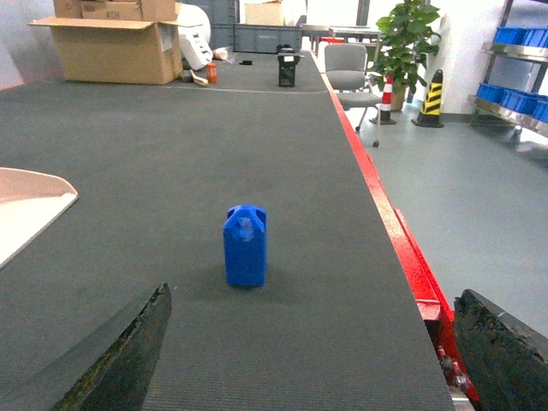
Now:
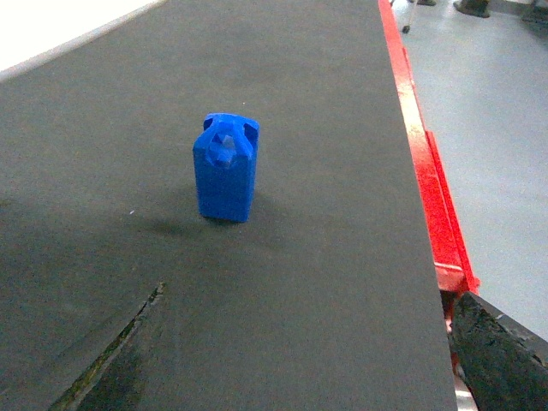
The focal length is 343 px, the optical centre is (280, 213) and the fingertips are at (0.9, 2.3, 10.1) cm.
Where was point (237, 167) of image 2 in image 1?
[255, 239]
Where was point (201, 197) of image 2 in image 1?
[228, 269]
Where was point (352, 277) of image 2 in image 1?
[350, 315]
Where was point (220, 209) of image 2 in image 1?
[243, 277]
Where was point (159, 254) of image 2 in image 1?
[200, 314]
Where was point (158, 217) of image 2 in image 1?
[196, 289]
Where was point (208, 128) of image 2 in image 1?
[231, 215]
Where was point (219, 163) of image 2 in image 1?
[241, 238]
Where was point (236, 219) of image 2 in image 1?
[256, 284]
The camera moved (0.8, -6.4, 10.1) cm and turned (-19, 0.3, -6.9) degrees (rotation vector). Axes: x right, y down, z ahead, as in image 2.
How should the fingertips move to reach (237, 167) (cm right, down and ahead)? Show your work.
Same point in image 1: (255, 239)
Lens distortion: small
Corrected for the turn = (255, 239) rotated by (19, -0.3, 6.9) degrees = (256, 120)
Parallax in y = 120 − 167 = -47 px
Pixels from centre = 120 − 213 = -93 px
Depth = (focal length × move down − pixels from centre × move ahead) ÷ parallax = (343 × (-6.4) − (-93) × 10.1) ÷ (-47) = (-2195.2 − (-939.3)) ÷ (-47) = -1255.9 ÷ (-47) = 26.7 cm
Right of the camera = (x − centre x) × depth ÷ focal length = (237 − 280) × 26.7 ÷ 343 = -3.3 cm
Down from the camera = (y − centre y) × depth ÷ focal length = (167 − 213) × 26.7 ÷ 343 = -3.6 cm
From the fingertips = (right, down, depth) − fingertips = (-3.3, -3.6, 26.7) − (0.9, 2.3, 10.1) = (-4.2, -5.9, 16.6) cm
Would the fingertips close on that exact spot? no
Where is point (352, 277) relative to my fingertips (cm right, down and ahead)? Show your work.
Same point in image 1: (350, 315)
Lens distortion: small
Corrected for the turn = (350, 315) rotated by (19, -0.3, 6.9) degrees = (340, 206)
Parallax in y = 206 − 277 = -71 px
Pixels from centre = 206 − 213 = -7 px
Depth = (focal length × move down − pixels from centre × move ahead) ÷ parallax = (343 × (-6.4) − (-7) × 10.1) ÷ (-71) = (-2195.2 − (-70.7)) ÷ (-71) = -2124.5 ÷ (-71) = 29.9 cm
Right of the camera = (x − centre x) × depth ÷ focal length = (352 − 280) × 29.9 ÷ 343 = 6.3 cm
Down from the camera = (y − centre y) × depth ÷ focal length = (277 − 213) × 29.9 ÷ 343 = 5.6 cm
From the fingertips = (right, down, depth) − fingertips = (6.3, 5.6, 29.9) − (0.9, 2.3, 10.1) = (5.4, 3.3, 19.8) cm
Would the fingertips close on that exact spot? no
